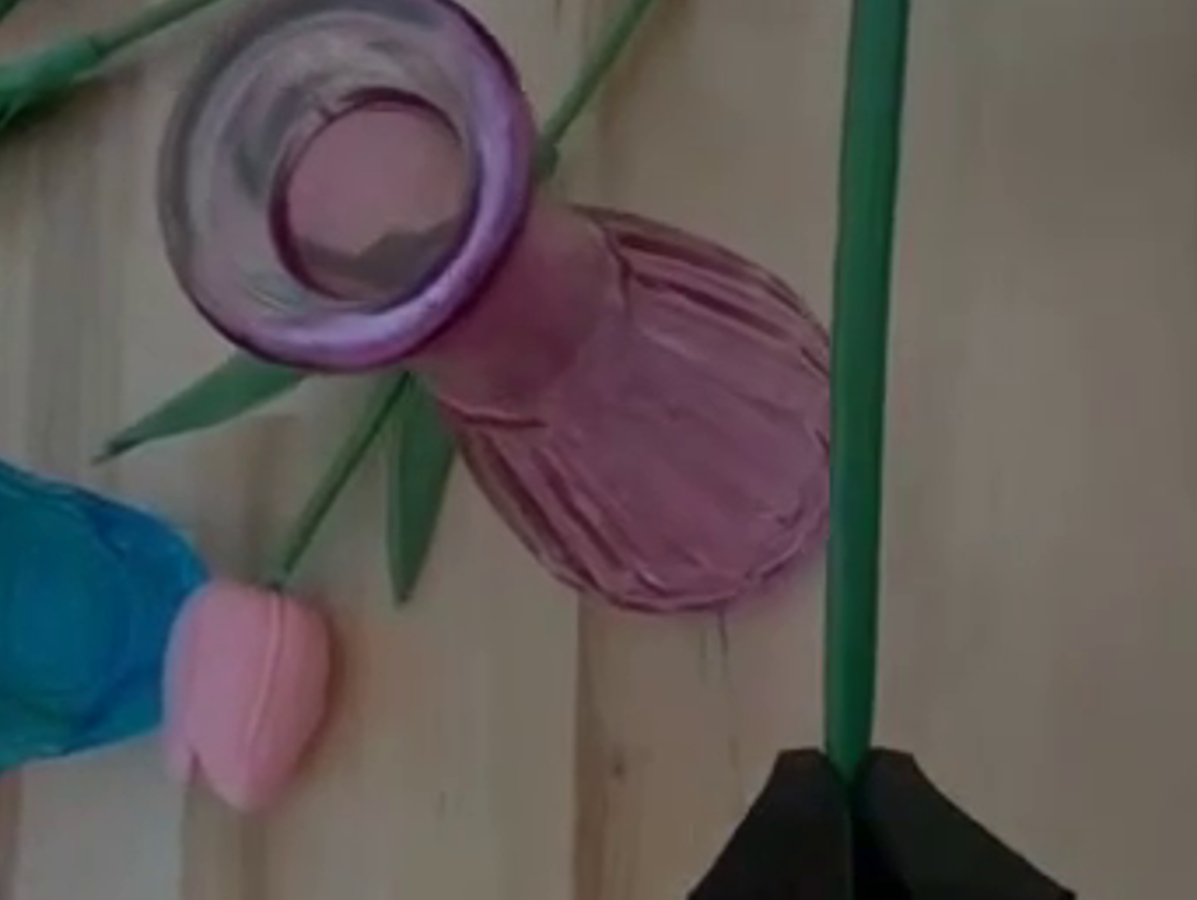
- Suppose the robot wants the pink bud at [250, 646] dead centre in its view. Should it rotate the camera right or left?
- Left.
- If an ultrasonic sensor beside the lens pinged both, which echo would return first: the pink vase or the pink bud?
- The pink vase.
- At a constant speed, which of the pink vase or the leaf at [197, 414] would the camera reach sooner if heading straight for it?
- The pink vase.
